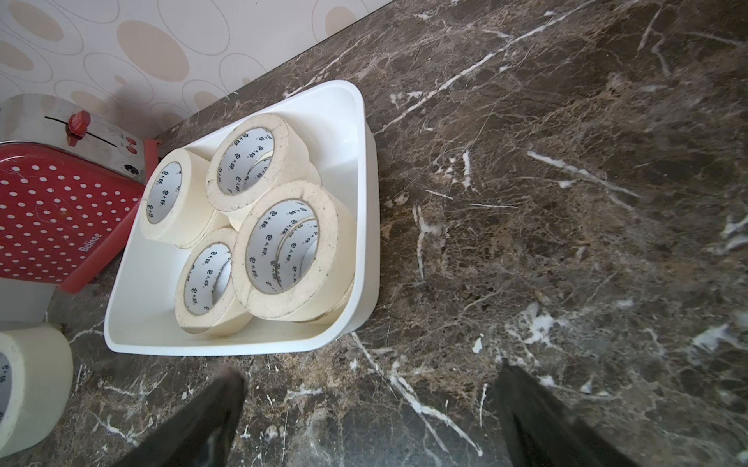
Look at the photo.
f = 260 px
(1) In the direction the gripper is pointing, how far off is the roll at pixel column 261, row 158 (inches)?
Solution: ~10.6 in
(2) Give the two-axis move, ignoring depth, that centers the gripper on the roll at pixel column 261, row 158. Report lengths in inches.
Solution: Left: 5.6 in, up: 0.7 in
(3) Relative to where the hand is now, is the tape at pixel column 203, row 273 left or right?
Solution: Left
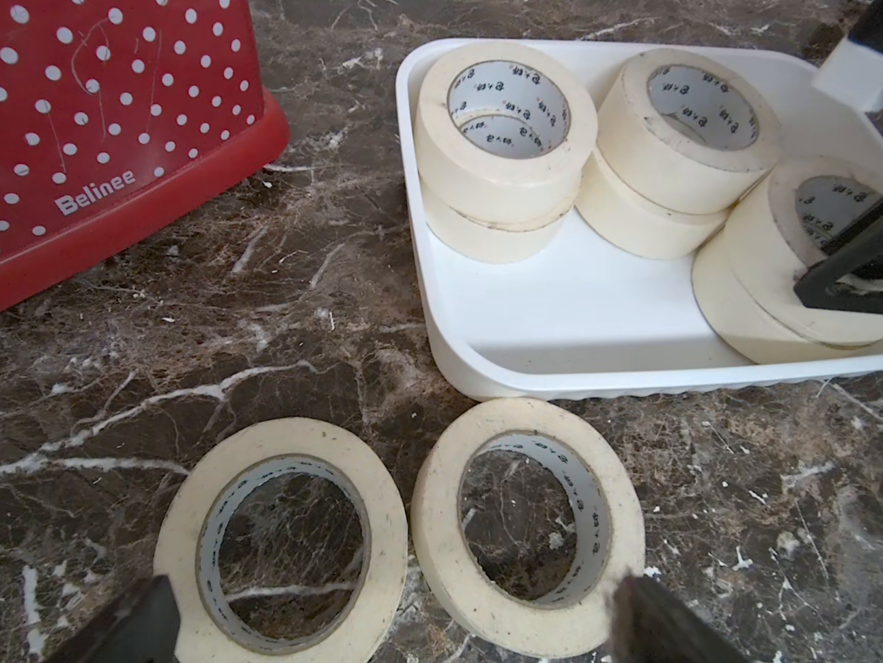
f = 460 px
(4) In the direction the gripper is pointing, how far off is the shallow white glossy storage box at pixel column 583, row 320 (inches)?
Solution: ~9.1 in
(5) Relative to where the hand is now, is the shallow white glossy storage box left or right?
Solution: Right
